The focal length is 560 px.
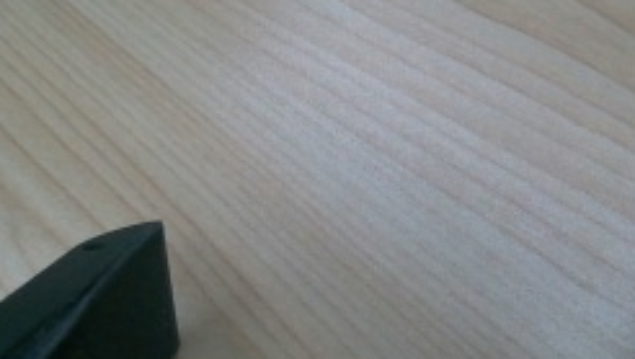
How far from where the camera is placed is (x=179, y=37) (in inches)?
3.60

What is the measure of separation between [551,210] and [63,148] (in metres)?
0.067

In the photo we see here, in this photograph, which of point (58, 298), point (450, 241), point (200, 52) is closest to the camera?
point (58, 298)

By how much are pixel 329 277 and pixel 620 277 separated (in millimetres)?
36

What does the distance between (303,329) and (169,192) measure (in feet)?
0.087

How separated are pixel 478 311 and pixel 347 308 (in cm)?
1.6

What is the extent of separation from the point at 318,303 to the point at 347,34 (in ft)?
0.139

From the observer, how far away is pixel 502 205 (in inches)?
2.77

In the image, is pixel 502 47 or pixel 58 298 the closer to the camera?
pixel 58 298

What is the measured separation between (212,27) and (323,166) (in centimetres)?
3.2

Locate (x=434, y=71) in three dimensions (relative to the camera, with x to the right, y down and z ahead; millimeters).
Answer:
(17, -16, 82)

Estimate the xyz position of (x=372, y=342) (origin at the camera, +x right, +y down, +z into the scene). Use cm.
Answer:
(0.7, 1.9, 6.5)

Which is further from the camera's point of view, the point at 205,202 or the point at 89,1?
the point at 89,1

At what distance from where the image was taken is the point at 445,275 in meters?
0.067

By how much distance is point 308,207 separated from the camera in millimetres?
74

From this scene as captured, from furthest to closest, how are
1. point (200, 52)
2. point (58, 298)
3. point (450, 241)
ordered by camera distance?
1. point (200, 52)
2. point (450, 241)
3. point (58, 298)

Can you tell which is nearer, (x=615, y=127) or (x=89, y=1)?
(x=615, y=127)

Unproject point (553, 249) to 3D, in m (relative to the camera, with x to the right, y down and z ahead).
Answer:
(0.029, 0.009, 0.067)

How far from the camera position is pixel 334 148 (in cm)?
7.8

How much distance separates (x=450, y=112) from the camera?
7.8 centimetres

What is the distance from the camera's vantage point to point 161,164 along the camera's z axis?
8.0 cm

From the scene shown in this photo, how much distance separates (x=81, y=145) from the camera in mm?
84

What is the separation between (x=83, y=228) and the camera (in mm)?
77
